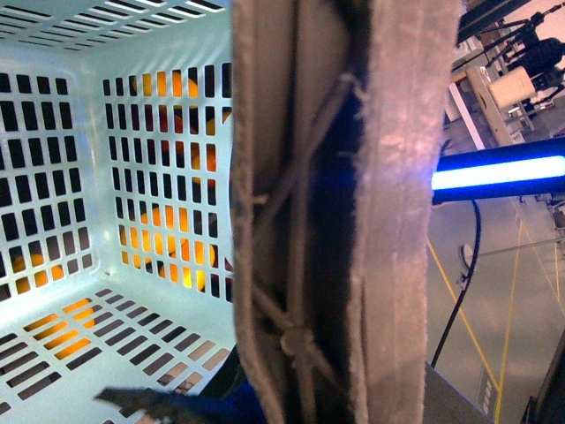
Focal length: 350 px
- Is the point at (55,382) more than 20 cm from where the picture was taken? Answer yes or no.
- yes
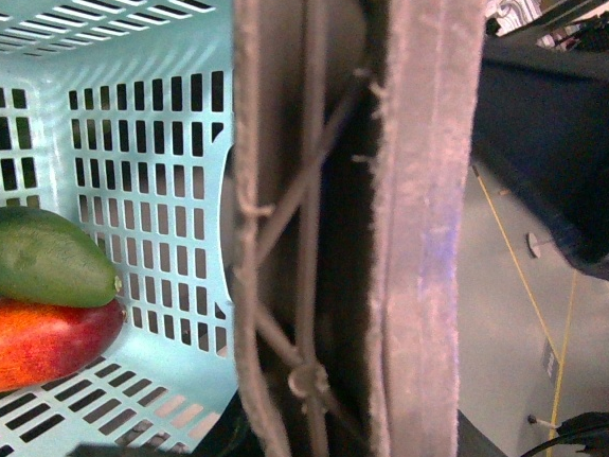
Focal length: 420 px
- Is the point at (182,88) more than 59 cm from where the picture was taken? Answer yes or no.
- no
